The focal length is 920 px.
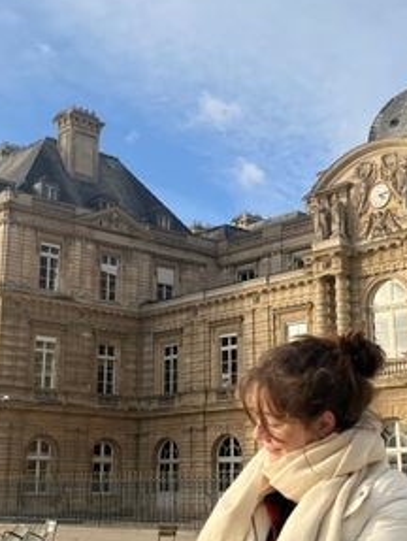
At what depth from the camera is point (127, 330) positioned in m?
38.7

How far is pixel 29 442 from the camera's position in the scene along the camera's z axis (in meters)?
34.5

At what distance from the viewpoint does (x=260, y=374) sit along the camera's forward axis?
2.98m

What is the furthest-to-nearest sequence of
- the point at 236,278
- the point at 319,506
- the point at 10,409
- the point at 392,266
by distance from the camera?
the point at 236,278
the point at 10,409
the point at 392,266
the point at 319,506

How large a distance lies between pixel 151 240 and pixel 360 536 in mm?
37711

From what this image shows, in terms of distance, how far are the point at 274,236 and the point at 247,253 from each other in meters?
1.70

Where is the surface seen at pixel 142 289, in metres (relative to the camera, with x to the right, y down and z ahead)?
(-2.63, 0.80, 39.65)

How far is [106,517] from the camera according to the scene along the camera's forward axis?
34292mm

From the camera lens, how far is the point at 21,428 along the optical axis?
3420 centimetres

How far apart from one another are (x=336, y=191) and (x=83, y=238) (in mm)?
11592

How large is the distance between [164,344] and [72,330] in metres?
4.04

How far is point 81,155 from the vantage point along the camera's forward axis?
135ft

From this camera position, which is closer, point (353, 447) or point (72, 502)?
point (353, 447)

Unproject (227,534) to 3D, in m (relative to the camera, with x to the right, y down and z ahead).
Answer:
(0.07, 0.82, 2.96)

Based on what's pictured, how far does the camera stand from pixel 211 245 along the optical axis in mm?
43274

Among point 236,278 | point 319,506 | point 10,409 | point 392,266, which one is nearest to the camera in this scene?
point 319,506

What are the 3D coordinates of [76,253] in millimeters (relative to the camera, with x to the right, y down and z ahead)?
(-5125, -688, 37025)

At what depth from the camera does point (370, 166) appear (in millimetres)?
29738

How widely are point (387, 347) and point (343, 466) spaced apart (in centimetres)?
2652

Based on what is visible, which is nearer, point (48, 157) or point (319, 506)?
point (319, 506)

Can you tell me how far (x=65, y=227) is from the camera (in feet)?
121

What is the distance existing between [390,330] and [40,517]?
542 inches

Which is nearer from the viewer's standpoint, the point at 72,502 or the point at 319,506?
the point at 319,506
